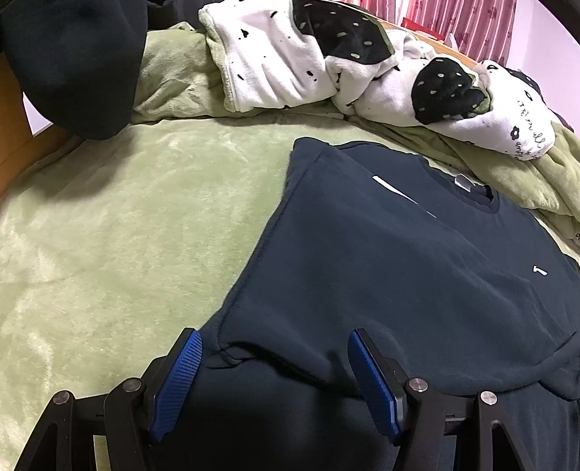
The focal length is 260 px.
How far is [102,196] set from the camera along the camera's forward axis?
220mm

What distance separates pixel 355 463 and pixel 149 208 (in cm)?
24.9

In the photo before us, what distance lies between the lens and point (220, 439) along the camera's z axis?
3.73 inches

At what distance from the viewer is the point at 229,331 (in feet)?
0.409

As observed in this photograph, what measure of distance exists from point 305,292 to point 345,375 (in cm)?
5.6

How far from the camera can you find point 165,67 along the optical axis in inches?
11.98

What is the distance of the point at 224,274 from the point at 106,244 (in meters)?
0.109

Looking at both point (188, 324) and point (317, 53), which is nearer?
point (188, 324)

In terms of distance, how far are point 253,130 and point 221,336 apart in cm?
31.7

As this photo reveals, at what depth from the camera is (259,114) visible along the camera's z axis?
406mm

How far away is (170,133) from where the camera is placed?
1.087ft

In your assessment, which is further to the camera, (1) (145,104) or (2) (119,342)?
(1) (145,104)

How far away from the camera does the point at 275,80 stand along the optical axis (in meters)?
0.332

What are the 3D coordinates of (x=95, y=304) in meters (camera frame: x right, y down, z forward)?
(-0.135, 0.044, 0.141)

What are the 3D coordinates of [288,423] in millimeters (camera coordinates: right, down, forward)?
(0, 93, 107)

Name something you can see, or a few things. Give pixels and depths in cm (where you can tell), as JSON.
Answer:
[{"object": "dark sweatshirt", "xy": [386, 276], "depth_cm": 17.8}, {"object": "dark garment", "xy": [74, 50]}, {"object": "green bed cover", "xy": [100, 242], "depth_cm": 17.9}]

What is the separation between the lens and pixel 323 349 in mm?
132

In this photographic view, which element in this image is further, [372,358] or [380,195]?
[380,195]
